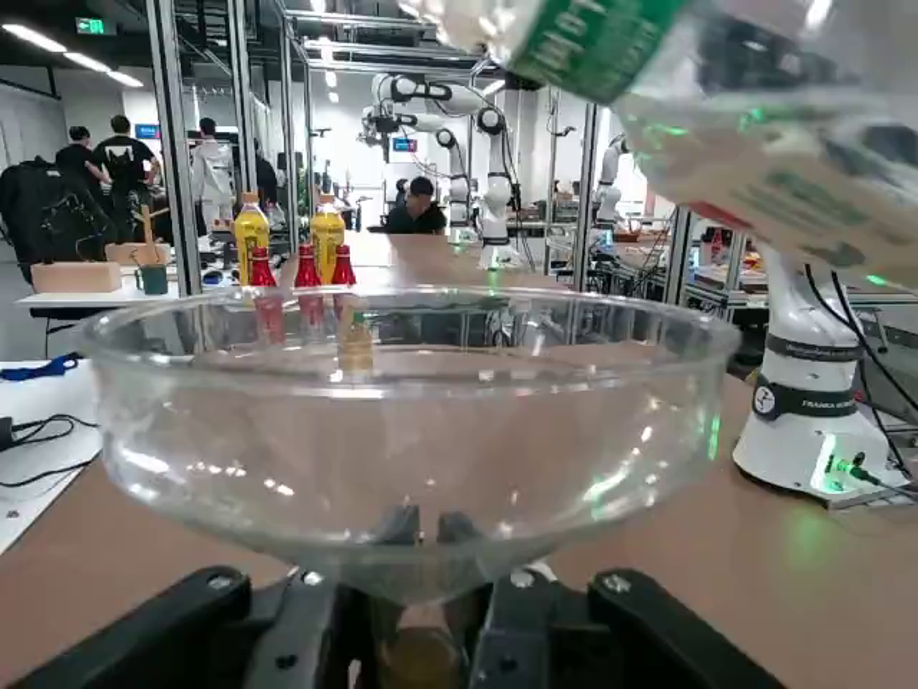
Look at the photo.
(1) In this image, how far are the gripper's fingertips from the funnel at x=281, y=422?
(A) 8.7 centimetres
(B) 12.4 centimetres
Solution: A
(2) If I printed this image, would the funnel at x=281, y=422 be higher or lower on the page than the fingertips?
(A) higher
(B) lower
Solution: A
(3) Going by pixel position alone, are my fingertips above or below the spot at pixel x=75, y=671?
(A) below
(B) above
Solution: B
